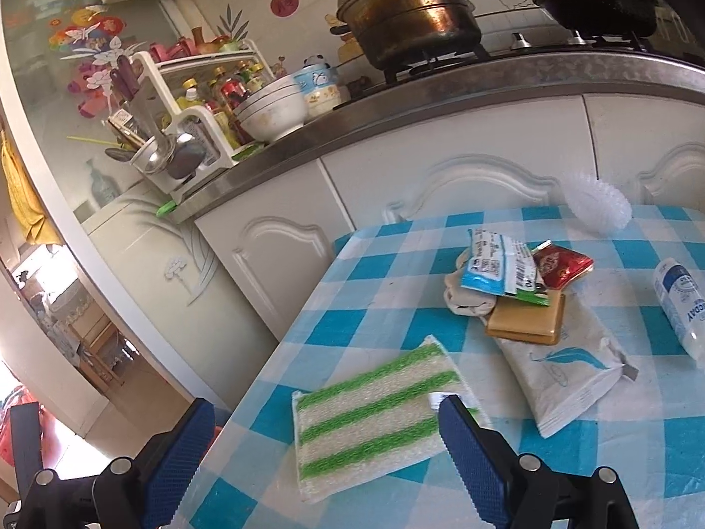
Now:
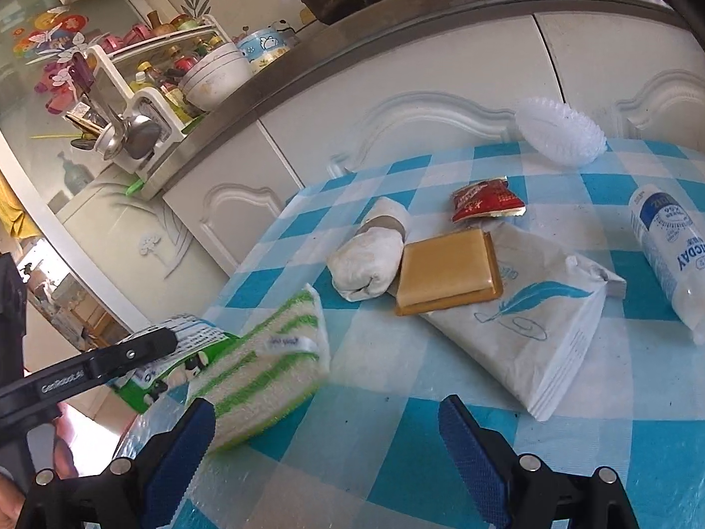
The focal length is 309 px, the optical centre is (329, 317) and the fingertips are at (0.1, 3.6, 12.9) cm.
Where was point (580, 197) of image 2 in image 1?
[614, 262]
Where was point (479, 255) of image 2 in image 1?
[552, 310]
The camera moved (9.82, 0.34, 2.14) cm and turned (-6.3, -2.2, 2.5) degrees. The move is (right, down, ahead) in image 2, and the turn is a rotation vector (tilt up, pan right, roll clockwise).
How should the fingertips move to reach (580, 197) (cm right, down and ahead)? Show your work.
In image 1: (614, 262)
Lens distortion: too large to triangulate
Estimated depth ≈ 16.8 cm
Right of the camera ≈ 19.7 cm
Down from the camera ≈ -9.5 cm
Offset = (right, down, depth) - fingertips = (19.7, -9.5, 16.8) - (0.1, 3.6, 12.9) = (19.6, -13.1, 3.9) cm
Would closing now pinch that exact spot? no
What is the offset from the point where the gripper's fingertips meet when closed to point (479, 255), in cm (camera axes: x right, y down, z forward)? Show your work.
In image 1: (552, 310)
Lens distortion: too large to triangulate
Estimated depth ≈ 15.6 cm
Right of the camera ≈ 8.4 cm
Down from the camera ≈ -3.5 cm
Offset = (right, down, depth) - fingertips = (8.4, -3.5, 15.6) - (0.1, 3.6, 12.9) = (8.3, -7.1, 2.7) cm
Would closing now pinch that exact spot? no
